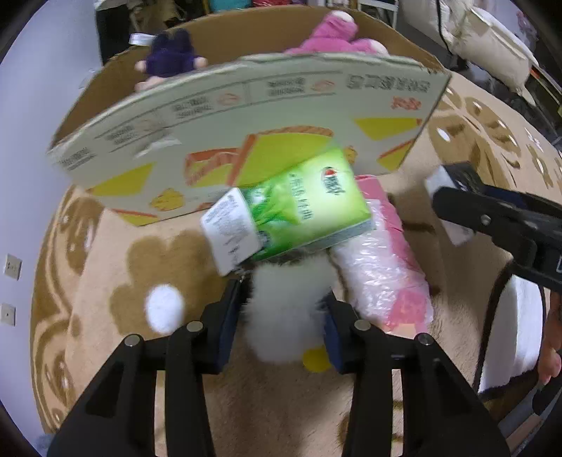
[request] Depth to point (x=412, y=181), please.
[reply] ~16.4 cm
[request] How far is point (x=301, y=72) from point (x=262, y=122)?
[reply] ~3.2 cm
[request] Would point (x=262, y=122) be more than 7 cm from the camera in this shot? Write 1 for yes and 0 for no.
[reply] 1
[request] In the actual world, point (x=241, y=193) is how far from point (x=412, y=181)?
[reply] ~14.8 cm
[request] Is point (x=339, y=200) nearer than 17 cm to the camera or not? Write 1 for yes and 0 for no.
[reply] 1
